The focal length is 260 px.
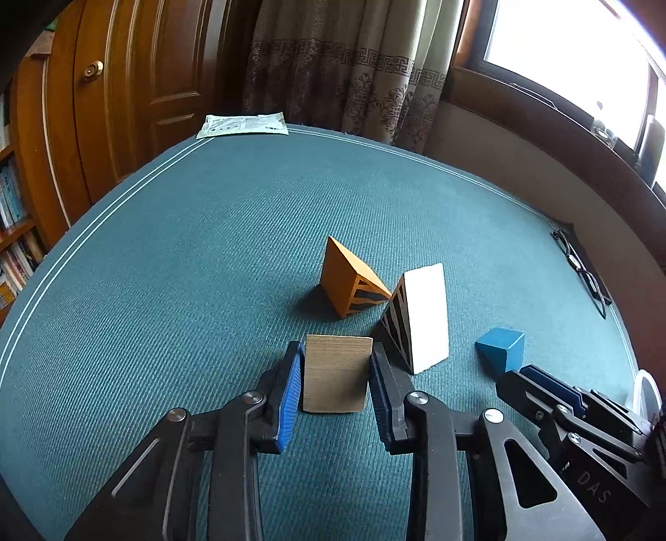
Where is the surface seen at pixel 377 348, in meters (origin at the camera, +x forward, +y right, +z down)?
(0.111, 0.020, 0.030)

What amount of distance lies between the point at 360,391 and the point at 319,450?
0.113 feet

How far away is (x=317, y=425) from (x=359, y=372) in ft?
0.11

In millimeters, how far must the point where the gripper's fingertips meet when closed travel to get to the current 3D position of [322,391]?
26

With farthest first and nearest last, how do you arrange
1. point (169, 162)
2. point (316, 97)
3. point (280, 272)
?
point (316, 97)
point (169, 162)
point (280, 272)

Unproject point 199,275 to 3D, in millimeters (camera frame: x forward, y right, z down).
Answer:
(151, -88, -4)

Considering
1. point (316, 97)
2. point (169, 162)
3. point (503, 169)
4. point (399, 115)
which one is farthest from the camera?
point (316, 97)

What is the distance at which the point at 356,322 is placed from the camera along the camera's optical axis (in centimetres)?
15.0

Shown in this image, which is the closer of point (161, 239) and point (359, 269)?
point (359, 269)

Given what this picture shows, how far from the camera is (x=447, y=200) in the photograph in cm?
29.1

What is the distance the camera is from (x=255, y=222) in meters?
0.20

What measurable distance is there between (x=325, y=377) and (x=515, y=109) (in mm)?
668

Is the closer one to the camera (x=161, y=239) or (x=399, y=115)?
(x=161, y=239)

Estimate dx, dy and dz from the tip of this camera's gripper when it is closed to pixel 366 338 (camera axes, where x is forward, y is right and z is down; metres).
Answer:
(-0.021, 0.015, -0.010)

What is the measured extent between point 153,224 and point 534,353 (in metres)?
0.34

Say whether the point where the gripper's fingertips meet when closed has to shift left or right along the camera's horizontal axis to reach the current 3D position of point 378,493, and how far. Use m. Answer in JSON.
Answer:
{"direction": "right", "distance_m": 0.021}

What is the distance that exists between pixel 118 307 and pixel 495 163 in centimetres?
71.4

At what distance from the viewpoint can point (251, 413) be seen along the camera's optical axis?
7.1 centimetres

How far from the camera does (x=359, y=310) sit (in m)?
0.15

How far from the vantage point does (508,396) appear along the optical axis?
0.11 metres

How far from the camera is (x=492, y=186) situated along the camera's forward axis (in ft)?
1.27

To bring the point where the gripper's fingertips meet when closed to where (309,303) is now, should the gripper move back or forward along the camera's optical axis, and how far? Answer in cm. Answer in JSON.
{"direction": "forward", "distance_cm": 2.2}

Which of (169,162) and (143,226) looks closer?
(143,226)

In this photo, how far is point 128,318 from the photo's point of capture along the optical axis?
119 mm

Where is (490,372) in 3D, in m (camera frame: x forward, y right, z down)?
(0.139, 0.105, 0.060)

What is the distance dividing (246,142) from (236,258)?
0.23 metres

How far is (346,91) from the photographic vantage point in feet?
1.81
